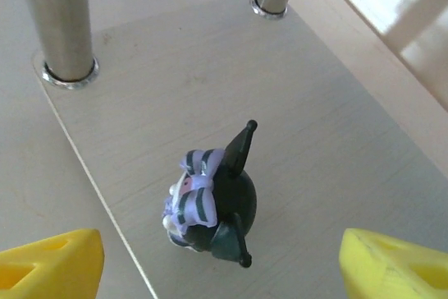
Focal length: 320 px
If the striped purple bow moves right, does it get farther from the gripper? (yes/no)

no

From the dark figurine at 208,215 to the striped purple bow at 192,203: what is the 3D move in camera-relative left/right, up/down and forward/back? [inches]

left 0.2 in / up 0.1 in / forward 0.1 in

